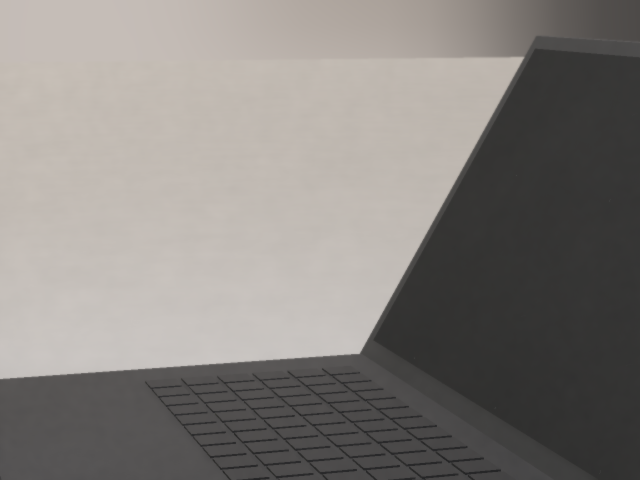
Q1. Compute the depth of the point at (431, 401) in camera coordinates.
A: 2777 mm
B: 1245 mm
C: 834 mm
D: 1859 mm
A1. C

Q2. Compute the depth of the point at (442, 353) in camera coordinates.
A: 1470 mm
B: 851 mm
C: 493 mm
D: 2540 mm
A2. B

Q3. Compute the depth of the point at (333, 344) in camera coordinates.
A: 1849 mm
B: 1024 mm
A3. B

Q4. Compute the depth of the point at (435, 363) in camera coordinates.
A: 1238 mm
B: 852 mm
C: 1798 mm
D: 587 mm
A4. B

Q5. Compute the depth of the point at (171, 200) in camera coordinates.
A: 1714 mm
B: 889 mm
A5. A

